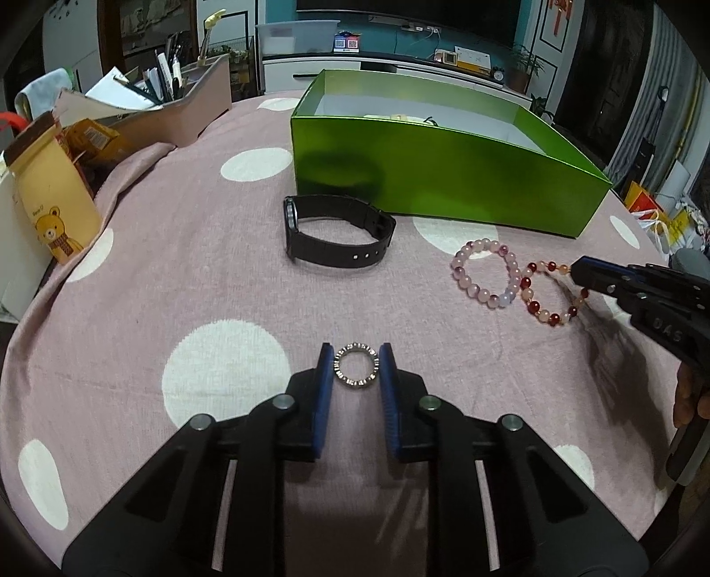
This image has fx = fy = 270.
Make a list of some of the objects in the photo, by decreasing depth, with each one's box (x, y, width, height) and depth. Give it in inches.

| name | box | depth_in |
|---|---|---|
| black wristwatch | [283, 195, 113, 74] | 6.9 |
| red bead bracelet | [520, 261, 69, 66] | 6.1 |
| pink bead bracelet | [451, 238, 71, 71] | 6.0 |
| green box | [291, 70, 320, 167] | 5.9 |

